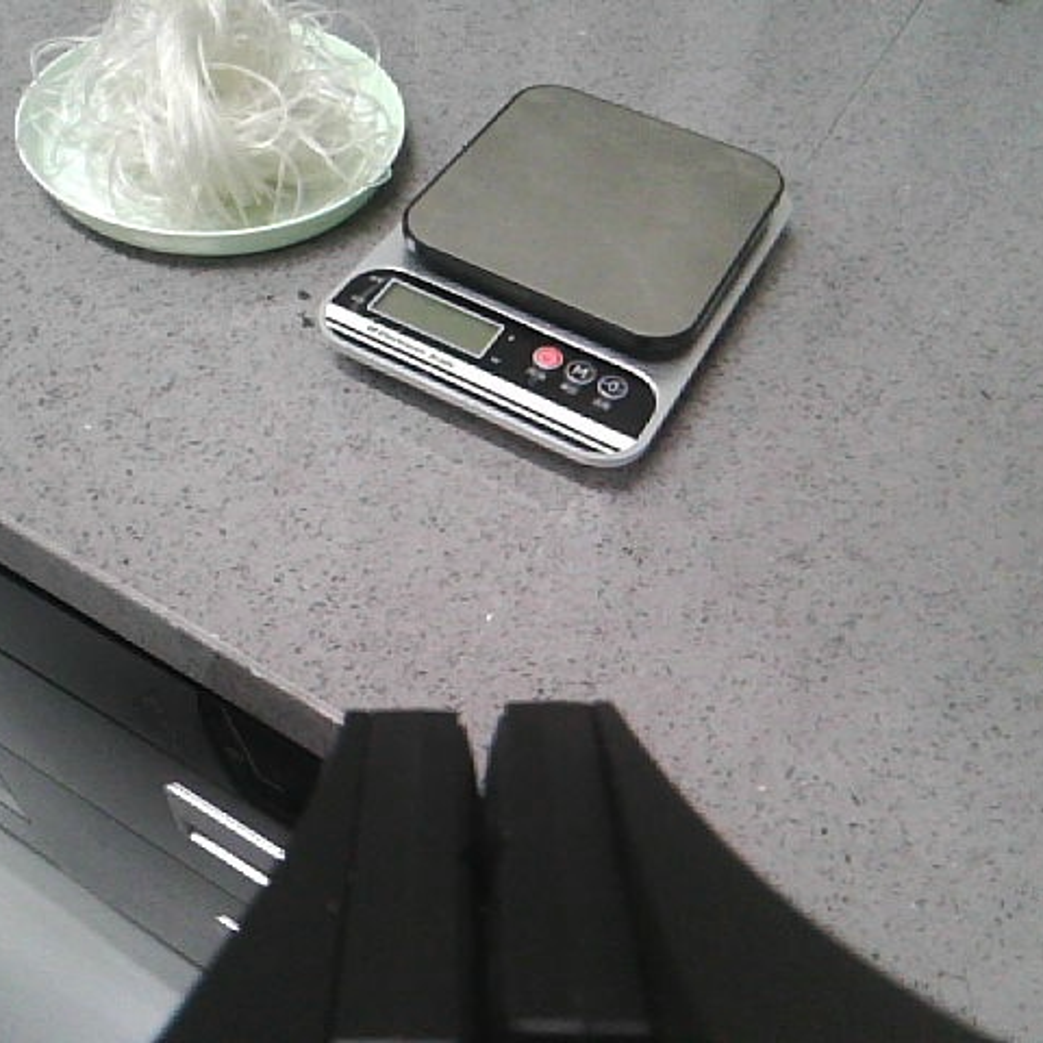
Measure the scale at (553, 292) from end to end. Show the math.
Real span ≈ 14.1 cm
Opposite edges: (433, 182), (708, 350)
Span in pixels = √((708 - 433)² + (350 - 182)²) = 322 px
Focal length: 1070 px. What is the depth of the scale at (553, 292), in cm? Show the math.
Depth = focal length · real span / span in pixels = 1070 · 14.1 / 322 = 46.9 cm
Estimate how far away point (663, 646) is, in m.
0.377
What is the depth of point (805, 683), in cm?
37.2
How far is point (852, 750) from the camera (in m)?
0.358
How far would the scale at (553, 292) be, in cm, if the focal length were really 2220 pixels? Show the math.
Depth = focal length · real span / span in pixels = 2220 · 14.1 / 322 = 97.2 cm
